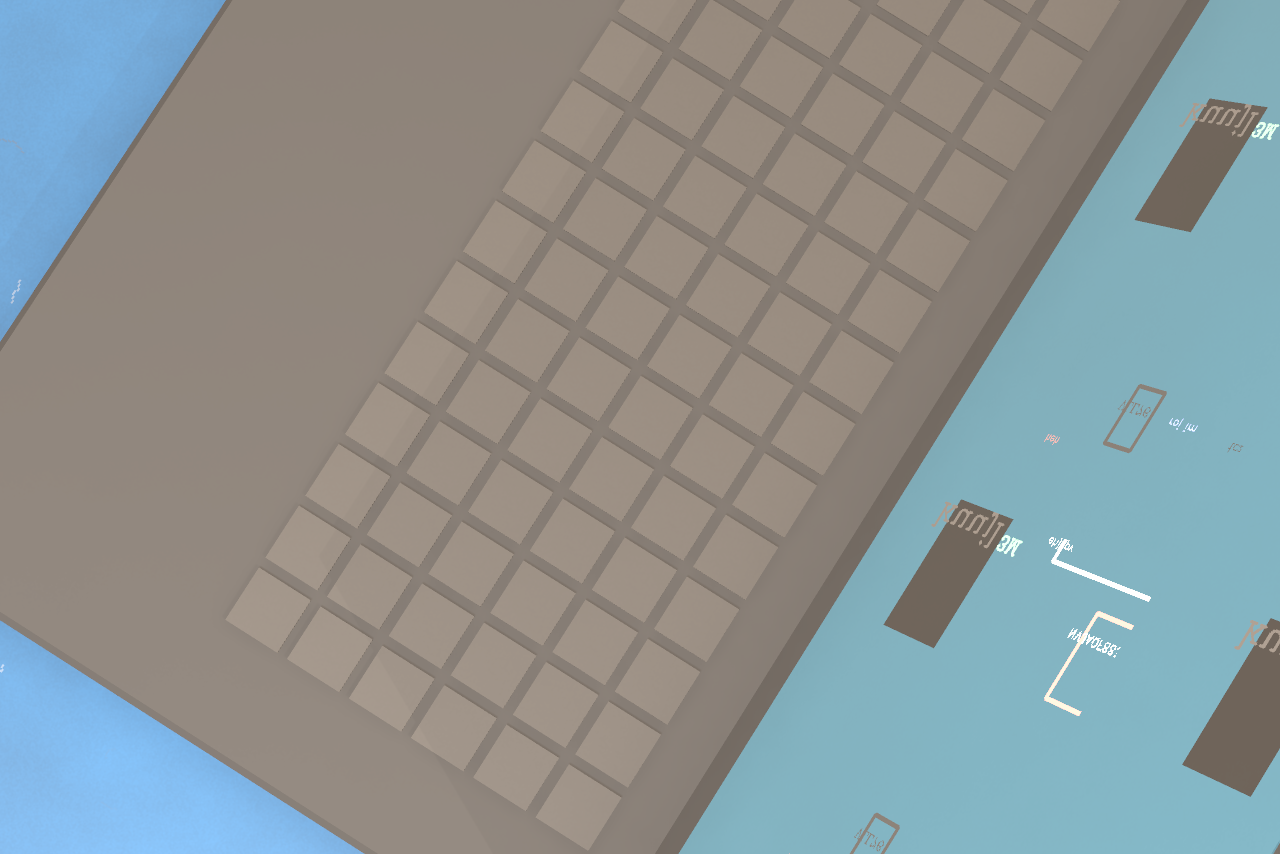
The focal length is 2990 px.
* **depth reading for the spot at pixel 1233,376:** 69.5 cm.
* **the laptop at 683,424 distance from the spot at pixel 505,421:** 4.6 cm.
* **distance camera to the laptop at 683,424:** 77.9 cm.
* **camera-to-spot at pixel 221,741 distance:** 76.9 cm.
